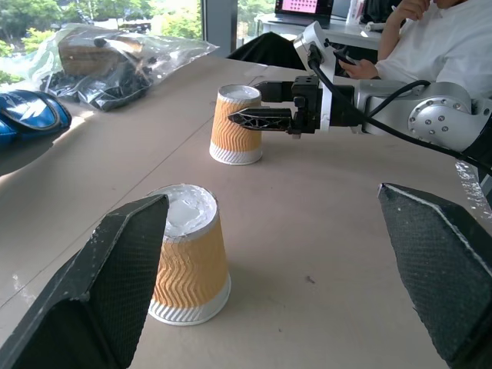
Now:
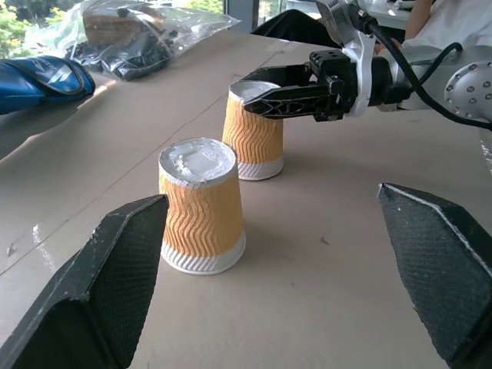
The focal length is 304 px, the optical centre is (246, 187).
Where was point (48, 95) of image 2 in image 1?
[21, 132]
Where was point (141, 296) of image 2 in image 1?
on the gripper
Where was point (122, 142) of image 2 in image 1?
[100, 179]
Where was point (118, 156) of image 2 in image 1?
[96, 195]
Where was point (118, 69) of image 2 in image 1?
[95, 100]
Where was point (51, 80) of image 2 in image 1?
[23, 116]
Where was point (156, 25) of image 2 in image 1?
[134, 54]
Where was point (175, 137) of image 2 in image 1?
[155, 171]
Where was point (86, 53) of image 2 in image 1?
[62, 84]
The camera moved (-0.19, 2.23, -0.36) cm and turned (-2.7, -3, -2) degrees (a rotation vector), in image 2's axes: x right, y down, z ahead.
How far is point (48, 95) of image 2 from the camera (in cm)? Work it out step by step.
In image 1: (21, 132)
Lens distortion: small
With the camera's turn undone = (21, 132) rotated by (2.7, 3, 2) degrees = (45, 112)
Shift in y = 112 - 95 = 17 px
Pixels from centre = 112 - 187 = -75 px
Depth = (focal length * move down - pixels from centre * move ahead) / shift = (304 * 2.23 - (-75) * (-0.36)) / 17 = (677.92 - 27) / 17 = 650.92 / 17 = 38.3 cm
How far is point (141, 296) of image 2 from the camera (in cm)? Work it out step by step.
In image 1: it moves with the camera, so can't triangulate
Depth by eye ≈ 7.6 cm
